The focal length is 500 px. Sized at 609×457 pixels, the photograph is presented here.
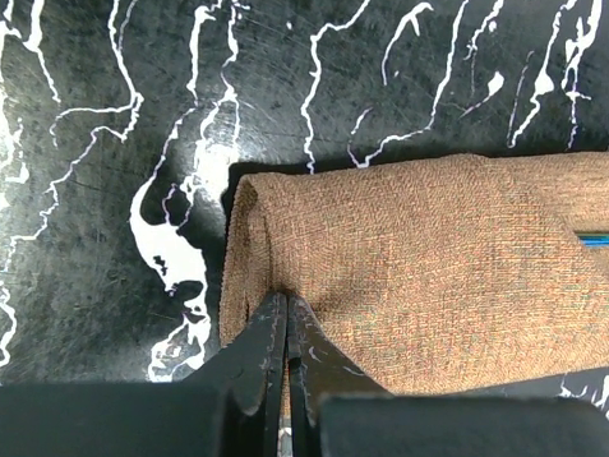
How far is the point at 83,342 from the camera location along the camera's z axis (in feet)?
0.471

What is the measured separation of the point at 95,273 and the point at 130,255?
0.011m

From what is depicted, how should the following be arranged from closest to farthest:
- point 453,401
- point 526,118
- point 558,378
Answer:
point 453,401 → point 526,118 → point 558,378

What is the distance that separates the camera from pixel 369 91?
15.6 cm

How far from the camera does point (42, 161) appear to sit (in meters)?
0.129

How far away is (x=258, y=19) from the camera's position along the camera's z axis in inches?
5.49

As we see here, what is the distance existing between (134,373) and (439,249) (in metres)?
0.101

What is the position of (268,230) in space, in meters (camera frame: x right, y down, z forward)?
(-0.010, 0.001, 0.133)

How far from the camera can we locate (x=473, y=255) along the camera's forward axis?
0.507 ft

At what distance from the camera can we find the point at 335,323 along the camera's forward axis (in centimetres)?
14.7

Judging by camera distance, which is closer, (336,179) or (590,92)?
(336,179)

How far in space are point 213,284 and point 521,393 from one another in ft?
0.485

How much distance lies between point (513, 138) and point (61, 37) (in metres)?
0.147

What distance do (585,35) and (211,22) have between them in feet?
0.438

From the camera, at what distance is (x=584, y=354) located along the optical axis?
0.180 meters

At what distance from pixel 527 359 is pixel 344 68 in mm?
118

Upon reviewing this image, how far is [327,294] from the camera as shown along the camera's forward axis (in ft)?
0.470

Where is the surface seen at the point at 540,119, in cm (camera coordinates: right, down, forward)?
(8.5, -3.9, 18.2)

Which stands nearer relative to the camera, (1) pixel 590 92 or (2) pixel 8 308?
(2) pixel 8 308

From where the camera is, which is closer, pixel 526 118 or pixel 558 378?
pixel 526 118

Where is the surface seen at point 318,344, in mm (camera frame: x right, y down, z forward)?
(3, 24, 104)

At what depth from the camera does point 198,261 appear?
150 millimetres

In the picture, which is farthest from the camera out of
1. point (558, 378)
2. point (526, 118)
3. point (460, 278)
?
point (558, 378)
